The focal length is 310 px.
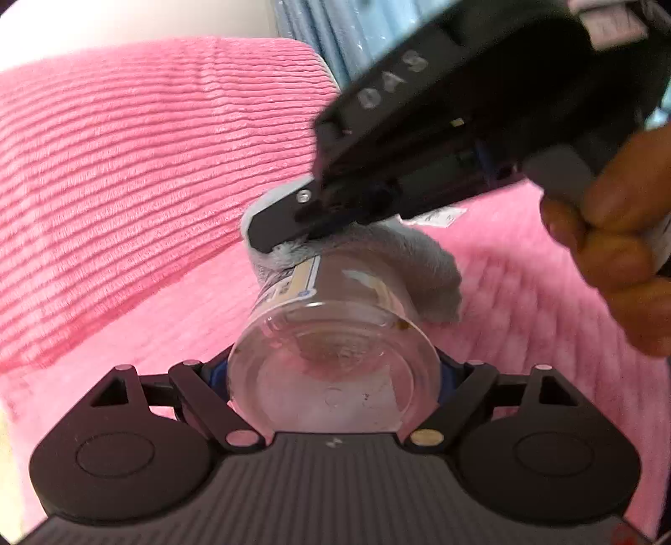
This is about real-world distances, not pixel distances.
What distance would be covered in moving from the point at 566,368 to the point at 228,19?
112.1 cm

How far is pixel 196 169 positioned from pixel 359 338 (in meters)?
0.420

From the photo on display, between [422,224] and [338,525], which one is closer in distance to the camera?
[338,525]

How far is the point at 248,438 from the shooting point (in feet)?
0.198

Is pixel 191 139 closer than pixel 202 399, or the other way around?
pixel 202 399

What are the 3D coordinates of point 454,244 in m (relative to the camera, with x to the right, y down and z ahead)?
(0.118, -0.030, 0.299)

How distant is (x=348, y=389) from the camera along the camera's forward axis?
100 millimetres

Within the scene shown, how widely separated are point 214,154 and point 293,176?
162 millimetres

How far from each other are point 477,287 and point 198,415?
8.40 inches

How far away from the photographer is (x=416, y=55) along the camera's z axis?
5.2 centimetres

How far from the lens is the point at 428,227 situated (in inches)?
14.17

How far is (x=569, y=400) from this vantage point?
6.5 centimetres

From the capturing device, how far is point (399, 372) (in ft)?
0.329

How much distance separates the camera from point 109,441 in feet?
0.158

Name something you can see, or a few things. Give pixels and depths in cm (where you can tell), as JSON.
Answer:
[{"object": "clear plastic container", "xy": [347, 293]}, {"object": "pink ribbed cushion", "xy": [125, 167], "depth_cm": 33.0}, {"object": "grey fluffy cloth", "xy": [436, 268], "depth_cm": 16.5}, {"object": "pink plush cover", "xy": [524, 335], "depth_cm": 16.6}, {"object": "small white tag", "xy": [440, 216]}]

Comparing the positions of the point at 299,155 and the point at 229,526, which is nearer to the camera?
the point at 229,526

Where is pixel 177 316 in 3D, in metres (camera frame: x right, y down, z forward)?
(-0.169, 0.044, 0.297)

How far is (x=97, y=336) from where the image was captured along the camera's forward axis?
0.975 feet
